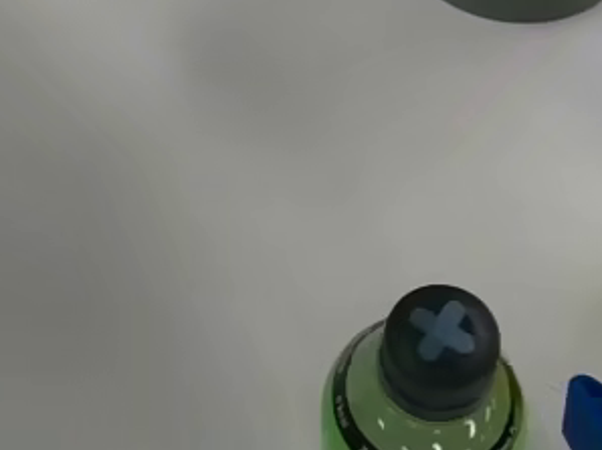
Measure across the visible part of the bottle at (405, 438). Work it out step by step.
Real size ≈ 5.7 cm
Edge pixels: (322, 438), (518, 438)
Size in the image = 518 − 322 = 196 px
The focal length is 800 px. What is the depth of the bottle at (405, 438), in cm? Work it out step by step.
Depth = focal length × real size / size in the image = 800 × 5.7 / 196 = 23.3 cm
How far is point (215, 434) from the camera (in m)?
0.397
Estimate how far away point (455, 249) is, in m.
0.454
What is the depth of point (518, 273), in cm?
44.3
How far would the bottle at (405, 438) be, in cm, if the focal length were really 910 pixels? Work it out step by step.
Depth = focal length × real size / size in the image = 910 × 5.7 / 196 = 26.5 cm
